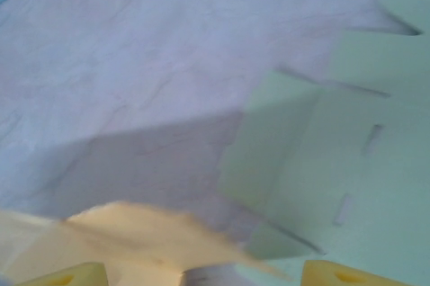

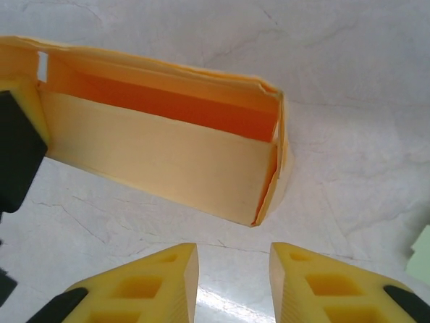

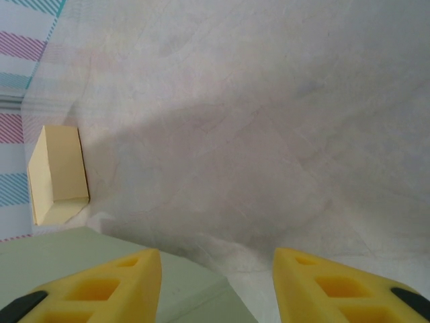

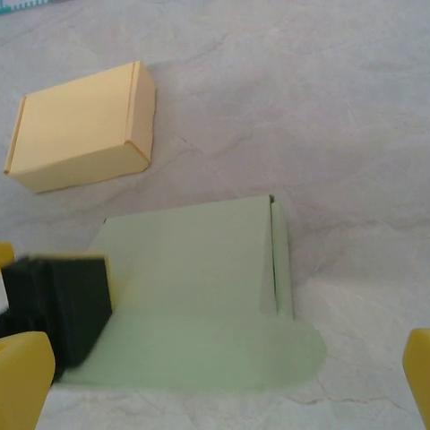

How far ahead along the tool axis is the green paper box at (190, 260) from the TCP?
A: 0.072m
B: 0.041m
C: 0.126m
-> C
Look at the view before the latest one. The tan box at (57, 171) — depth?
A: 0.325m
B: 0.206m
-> A
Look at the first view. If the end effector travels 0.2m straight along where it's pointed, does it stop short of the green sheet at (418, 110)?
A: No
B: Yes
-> A
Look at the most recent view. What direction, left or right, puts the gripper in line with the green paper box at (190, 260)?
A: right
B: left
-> B
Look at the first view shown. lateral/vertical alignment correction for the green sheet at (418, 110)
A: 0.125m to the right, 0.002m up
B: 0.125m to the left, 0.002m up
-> A
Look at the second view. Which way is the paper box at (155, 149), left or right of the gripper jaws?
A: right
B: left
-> B
